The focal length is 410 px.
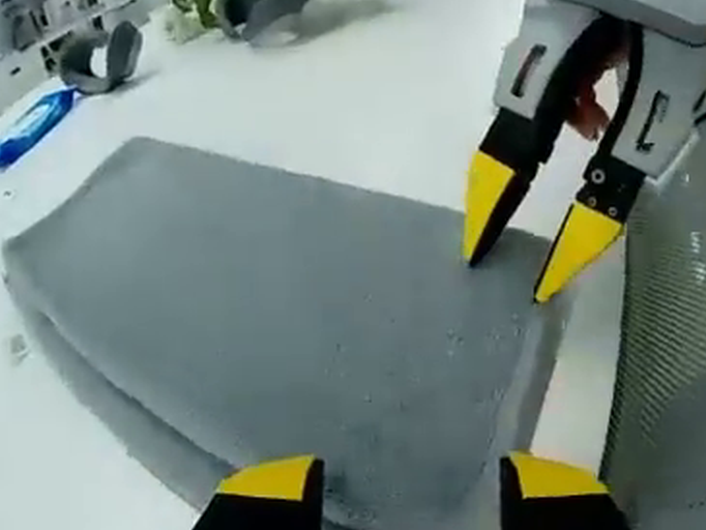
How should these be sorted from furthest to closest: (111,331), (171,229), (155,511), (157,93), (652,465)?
(157,93) > (171,229) > (111,331) > (155,511) > (652,465)

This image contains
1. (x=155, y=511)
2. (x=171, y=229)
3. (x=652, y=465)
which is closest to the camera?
(x=652, y=465)

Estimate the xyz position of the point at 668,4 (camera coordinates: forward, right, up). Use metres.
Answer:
(0.083, 0.097, 0.088)

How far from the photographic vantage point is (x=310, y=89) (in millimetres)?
393

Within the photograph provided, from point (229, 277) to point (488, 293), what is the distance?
0.128 metres

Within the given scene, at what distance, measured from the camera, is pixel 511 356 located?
0.523 ft

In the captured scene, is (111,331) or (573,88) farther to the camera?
(111,331)

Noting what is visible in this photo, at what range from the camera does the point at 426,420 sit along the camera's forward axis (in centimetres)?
14.5

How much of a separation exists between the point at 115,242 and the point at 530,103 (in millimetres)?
252

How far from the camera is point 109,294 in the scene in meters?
0.208

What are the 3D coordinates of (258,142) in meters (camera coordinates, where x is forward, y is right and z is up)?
(0.325, -0.081, 0.101)

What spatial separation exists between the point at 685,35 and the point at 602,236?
0.290 ft

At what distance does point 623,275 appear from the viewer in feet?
0.644

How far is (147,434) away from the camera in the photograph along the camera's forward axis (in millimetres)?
162

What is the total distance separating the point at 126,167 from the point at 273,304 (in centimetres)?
21.0

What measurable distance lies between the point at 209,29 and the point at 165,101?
13.69 inches

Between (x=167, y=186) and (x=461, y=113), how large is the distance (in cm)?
24.7

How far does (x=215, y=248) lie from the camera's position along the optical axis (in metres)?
0.220

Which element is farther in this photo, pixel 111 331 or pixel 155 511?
pixel 111 331

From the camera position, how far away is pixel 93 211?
0.265 meters

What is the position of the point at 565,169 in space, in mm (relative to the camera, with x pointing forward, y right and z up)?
(267, 154, 72)

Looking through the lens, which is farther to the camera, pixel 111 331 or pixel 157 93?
pixel 157 93

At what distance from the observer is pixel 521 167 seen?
157 mm
